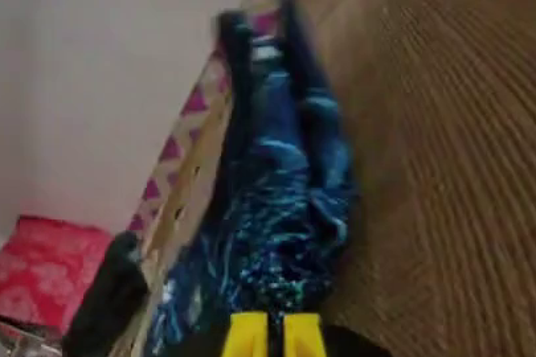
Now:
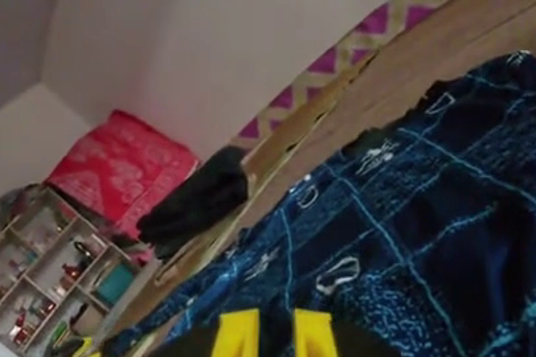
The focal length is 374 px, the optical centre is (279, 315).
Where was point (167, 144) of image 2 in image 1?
[79, 232]
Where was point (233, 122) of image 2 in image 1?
[134, 187]
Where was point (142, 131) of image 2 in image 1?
[51, 228]
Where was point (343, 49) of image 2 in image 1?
[207, 82]
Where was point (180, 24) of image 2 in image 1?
[47, 114]
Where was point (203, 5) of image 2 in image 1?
[61, 89]
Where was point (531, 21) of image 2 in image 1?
out of view
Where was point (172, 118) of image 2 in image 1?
[75, 205]
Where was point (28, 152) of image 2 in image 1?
out of view
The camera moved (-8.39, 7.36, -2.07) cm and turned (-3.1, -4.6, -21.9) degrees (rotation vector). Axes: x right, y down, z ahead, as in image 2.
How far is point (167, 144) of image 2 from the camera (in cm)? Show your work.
In image 1: (79, 232)
Lens distortion: too large to triangulate
Depth by eye ≈ 292.3 cm
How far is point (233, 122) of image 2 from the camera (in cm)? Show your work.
In image 1: (134, 187)
Lens distortion: too large to triangulate
Depth by eye ≈ 253.5 cm
